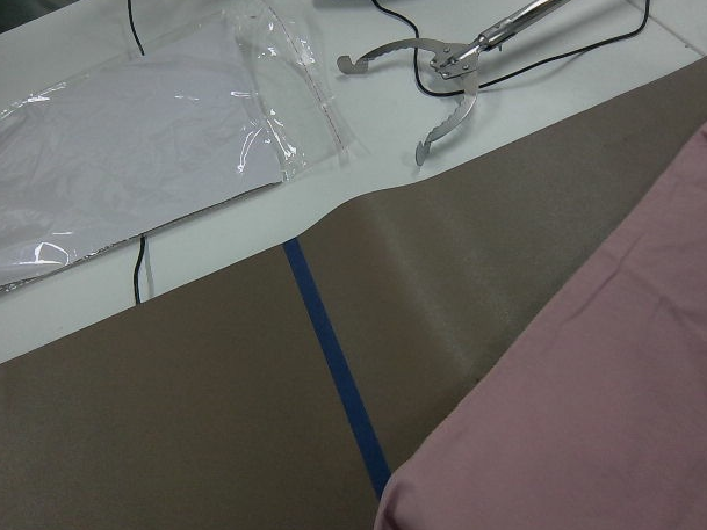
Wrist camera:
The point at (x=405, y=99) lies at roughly 21.5 in from the camera.
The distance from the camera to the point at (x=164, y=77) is 25.3 in.
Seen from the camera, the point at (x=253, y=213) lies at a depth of 19.9 in.
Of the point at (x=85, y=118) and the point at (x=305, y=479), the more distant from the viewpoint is the point at (x=85, y=118).
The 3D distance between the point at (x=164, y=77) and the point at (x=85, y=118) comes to 4.0 in.
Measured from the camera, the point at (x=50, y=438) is 11.8 in away.
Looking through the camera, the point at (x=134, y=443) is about 11.4 in away.
